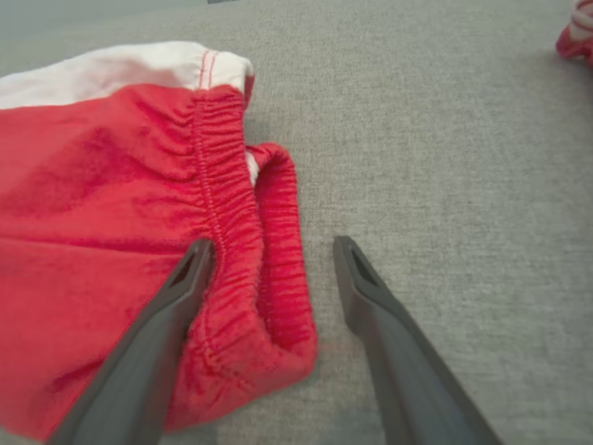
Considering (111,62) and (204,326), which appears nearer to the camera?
(204,326)

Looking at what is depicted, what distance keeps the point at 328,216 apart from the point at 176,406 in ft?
0.243

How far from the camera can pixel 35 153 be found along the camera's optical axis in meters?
0.106

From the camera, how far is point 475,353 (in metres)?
0.086

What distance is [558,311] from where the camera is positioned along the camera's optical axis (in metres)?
0.091

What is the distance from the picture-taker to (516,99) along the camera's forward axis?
138mm

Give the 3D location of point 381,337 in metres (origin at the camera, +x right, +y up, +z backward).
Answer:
(0.019, -0.026, -0.073)

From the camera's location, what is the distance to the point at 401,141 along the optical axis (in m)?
0.128

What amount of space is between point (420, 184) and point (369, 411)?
7.6cm

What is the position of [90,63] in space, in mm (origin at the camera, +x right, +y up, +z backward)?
(-92, 71, -125)

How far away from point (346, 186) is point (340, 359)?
6.0 cm

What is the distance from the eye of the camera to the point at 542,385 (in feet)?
0.269

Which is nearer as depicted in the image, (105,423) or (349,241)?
(105,423)

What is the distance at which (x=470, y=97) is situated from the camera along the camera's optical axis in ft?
0.460

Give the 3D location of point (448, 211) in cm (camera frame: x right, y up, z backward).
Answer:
(5.1, 0.4, -10.9)

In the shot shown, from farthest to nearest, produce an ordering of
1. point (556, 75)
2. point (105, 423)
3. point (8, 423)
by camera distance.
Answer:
point (556, 75), point (8, 423), point (105, 423)

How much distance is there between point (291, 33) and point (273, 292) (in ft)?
0.541

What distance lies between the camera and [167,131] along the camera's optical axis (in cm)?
10.7

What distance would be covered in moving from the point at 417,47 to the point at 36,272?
0.198 meters

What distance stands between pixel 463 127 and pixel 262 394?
0.405 feet

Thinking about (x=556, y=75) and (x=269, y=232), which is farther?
(x=556, y=75)

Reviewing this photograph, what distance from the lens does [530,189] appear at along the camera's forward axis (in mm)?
112

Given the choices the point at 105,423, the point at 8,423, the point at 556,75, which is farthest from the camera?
the point at 556,75
